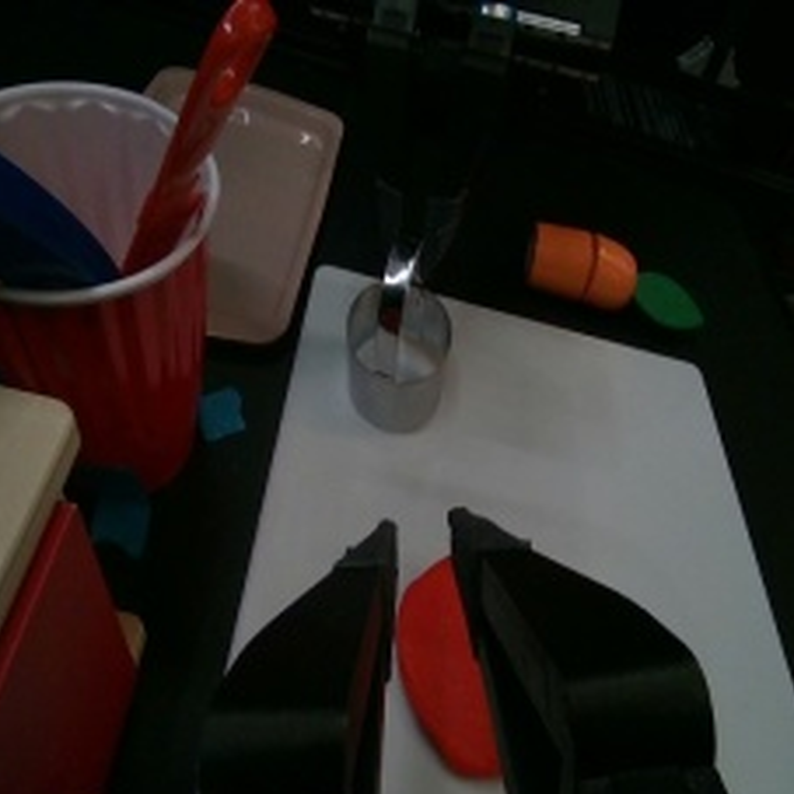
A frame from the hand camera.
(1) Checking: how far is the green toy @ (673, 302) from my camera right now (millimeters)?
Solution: 391 millimeters
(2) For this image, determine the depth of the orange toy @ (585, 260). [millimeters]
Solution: 363 millimeters
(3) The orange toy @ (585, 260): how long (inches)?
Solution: 3 inches
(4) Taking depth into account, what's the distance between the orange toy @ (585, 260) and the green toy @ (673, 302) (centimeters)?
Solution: 8 centimeters
